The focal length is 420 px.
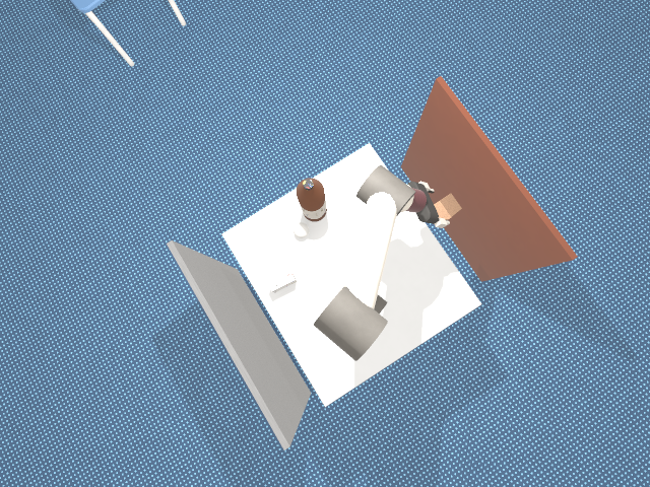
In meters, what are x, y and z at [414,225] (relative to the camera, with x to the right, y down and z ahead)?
(0.323, -0.064, 1.510)

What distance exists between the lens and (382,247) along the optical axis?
965 millimetres

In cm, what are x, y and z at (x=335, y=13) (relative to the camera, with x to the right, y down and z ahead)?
(6.1, -132.3, 242.0)

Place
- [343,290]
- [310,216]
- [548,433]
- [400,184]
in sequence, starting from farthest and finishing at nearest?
[548,433]
[310,216]
[400,184]
[343,290]

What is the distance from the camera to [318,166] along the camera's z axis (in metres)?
2.269

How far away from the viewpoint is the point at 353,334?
2.716 ft

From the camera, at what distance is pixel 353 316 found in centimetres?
83.5

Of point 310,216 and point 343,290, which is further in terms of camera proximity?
point 310,216

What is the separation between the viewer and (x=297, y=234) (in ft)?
4.840

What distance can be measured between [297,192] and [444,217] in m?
0.457

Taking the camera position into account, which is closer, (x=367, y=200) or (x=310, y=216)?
(x=367, y=200)

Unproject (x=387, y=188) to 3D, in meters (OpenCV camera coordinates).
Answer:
(0.157, -0.139, 1.057)

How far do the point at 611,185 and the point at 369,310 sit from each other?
198.6 centimetres

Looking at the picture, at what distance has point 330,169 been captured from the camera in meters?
1.557

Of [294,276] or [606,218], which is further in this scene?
[606,218]

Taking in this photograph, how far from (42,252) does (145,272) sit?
0.582 metres

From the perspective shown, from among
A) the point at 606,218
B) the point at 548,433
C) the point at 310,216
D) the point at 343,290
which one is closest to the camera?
the point at 343,290

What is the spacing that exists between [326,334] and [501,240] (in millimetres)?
1078

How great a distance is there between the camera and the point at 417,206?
3.834 ft

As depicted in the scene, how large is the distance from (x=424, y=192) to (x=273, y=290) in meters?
0.588

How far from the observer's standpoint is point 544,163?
7.295 feet

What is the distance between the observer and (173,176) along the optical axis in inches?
90.27

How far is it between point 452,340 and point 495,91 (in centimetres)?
136.2
